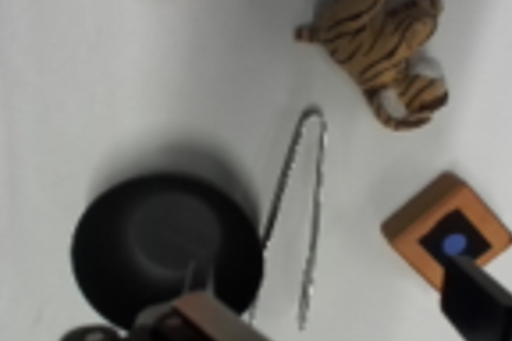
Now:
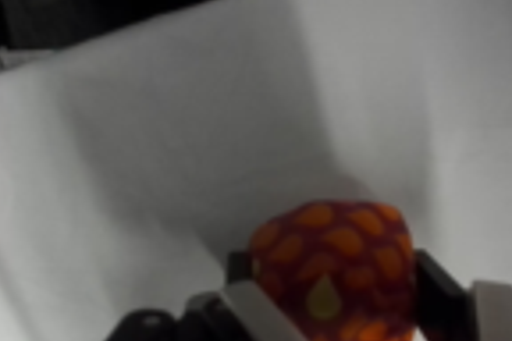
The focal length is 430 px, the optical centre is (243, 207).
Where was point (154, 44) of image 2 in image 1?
out of view
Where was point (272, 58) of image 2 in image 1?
out of view
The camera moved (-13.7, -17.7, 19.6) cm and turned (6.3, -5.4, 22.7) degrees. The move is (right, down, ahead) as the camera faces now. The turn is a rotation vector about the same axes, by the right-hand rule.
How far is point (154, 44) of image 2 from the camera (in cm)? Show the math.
Same point in image 1: out of view, so can't triangulate
Depth ≈ 15.7 cm
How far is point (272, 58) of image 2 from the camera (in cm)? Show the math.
Same point in image 1: out of view, so can't triangulate
Depth ≈ 16.1 cm
